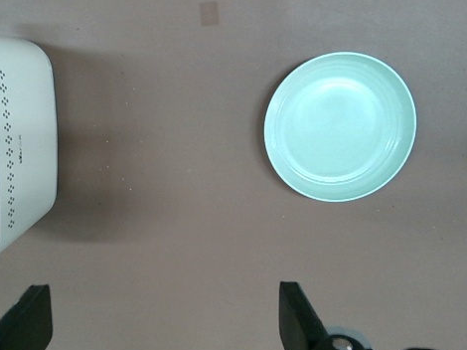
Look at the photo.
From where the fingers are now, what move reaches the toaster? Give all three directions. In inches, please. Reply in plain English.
7.0 inches left, 1.8 inches up and 9.4 inches forward from the fingertips.
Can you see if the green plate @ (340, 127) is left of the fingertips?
no
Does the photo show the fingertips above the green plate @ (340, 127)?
No.
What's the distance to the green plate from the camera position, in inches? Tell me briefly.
Depth: 20.5 inches.
